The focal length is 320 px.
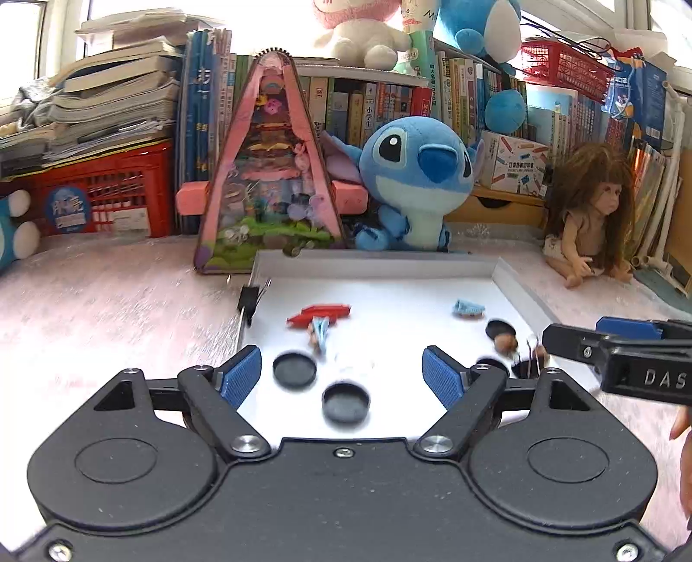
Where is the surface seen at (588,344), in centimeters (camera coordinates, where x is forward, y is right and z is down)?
(12.3, 12.1, 3.6)

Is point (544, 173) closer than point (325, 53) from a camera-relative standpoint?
No

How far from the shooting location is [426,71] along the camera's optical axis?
1.365 ft

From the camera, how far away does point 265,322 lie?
28.1 cm

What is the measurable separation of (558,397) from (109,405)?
0.444 ft

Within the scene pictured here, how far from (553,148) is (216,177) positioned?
1.819ft

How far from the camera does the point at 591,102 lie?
443 mm

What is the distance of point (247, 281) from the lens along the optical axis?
13.65 inches

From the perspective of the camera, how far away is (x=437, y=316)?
319mm

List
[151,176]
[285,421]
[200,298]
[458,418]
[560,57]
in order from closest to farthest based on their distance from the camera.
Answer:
[458,418] < [285,421] < [200,298] < [151,176] < [560,57]

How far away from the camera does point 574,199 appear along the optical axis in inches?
16.19

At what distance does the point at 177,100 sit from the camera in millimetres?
343

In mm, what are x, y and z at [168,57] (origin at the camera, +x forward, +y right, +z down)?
(298, -225, -274)

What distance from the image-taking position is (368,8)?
391mm

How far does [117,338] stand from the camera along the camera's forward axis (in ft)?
0.777

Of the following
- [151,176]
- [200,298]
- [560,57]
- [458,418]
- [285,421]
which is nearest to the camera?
[458,418]

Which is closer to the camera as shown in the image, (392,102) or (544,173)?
(392,102)

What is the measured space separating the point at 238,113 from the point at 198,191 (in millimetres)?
116

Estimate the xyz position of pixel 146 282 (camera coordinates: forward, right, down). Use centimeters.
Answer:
(31.4, -22.1, 1.2)

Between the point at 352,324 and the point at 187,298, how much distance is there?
16.9cm

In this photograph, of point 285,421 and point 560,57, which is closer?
point 285,421

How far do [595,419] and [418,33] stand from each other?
0.533 m

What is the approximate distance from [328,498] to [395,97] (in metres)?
0.486
